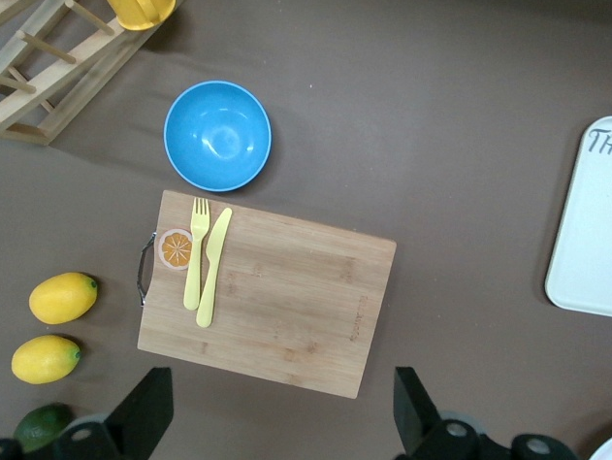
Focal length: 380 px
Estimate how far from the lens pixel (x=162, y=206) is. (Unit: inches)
20.4
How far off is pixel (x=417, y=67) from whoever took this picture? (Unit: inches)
19.5
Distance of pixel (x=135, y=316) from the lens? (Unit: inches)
21.6
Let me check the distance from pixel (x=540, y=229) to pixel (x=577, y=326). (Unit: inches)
6.0
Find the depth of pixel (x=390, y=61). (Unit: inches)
19.5
